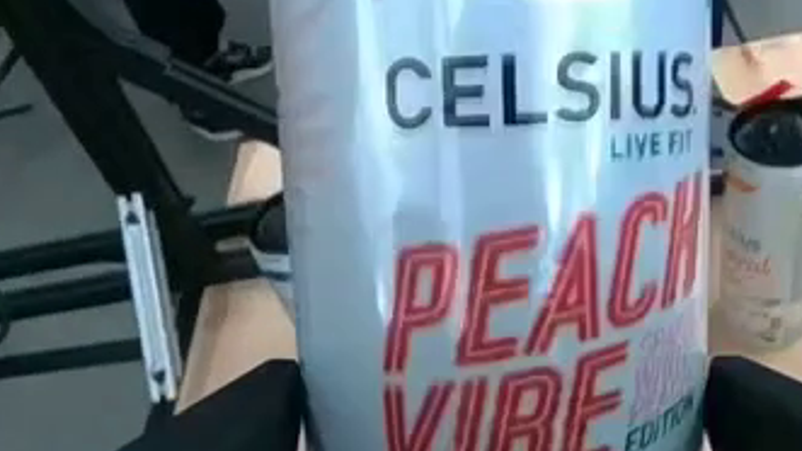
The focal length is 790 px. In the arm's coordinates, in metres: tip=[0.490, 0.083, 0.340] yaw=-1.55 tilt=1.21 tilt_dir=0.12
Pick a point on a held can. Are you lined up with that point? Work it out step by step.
Held can: pixel (512, 294)
Going straight down, the gripper lands at: (523, 399)
Offset right in the picture: about 0.004 m
Offset up in the picture: about -0.007 m (measured parallel to the ground, though from here the point appears above the landing spot)
Picture right, in the arm's axes = (cos(yaw), sin(yaw)) = (cos(-1.55), sin(-1.55)) = (0.021, -1.000)
Picture up, in the arm's axes = (-sin(yaw), cos(yaw)) = (1.000, 0.021)
Move = offset right * picture right + offset up * picture up = 0.004 * (0.021, -1.000) + (-0.007) * (1.000, 0.021) = (-0.007, -0.004) m
Goal = tip + move = (0.490, 0.083) + (-0.007, -0.004) = (0.483, 0.079) m
Length of the move = sqrt((-0.007)^2 + (-0.004)^2) = 0.008 m
Lined up (within 0.02 m)? 0.008 < 0.02, so yes
